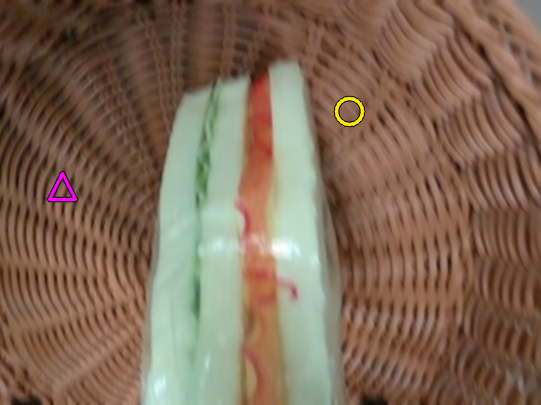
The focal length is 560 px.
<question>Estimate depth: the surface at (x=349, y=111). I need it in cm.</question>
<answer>21.3</answer>
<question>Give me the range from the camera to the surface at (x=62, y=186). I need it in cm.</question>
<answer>23.7</answer>
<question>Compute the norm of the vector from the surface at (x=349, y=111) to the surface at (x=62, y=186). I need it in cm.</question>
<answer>12.3</answer>
